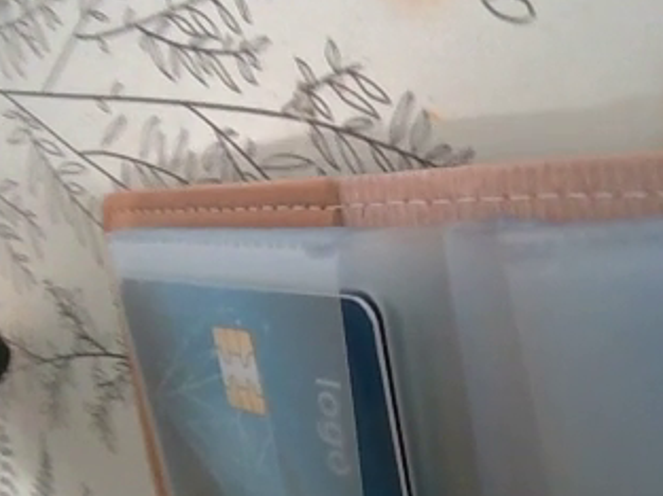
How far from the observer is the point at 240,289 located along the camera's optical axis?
10.7 cm

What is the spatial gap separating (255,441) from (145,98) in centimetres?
5.5

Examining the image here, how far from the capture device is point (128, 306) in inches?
5.29

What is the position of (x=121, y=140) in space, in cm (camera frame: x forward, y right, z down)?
(13.8, -3.3, -1.7)

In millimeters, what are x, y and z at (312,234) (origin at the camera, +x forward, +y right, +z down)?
(97, -2, -1)

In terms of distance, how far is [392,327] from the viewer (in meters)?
0.09

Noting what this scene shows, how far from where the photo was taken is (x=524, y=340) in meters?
0.08

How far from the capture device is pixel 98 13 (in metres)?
0.14

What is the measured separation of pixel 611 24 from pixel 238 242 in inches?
2.06

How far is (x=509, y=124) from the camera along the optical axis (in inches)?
3.34

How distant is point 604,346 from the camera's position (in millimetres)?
74

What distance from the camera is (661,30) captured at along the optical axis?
0.07 m

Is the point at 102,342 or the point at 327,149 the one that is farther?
the point at 102,342

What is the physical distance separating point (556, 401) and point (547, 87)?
3.0 centimetres

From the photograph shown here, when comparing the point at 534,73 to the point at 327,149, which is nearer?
the point at 534,73

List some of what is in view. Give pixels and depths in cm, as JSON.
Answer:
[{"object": "credit card", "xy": [261, 435], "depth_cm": 11.0}]

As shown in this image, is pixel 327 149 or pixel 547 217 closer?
pixel 547 217

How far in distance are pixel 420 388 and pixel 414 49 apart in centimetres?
3.7
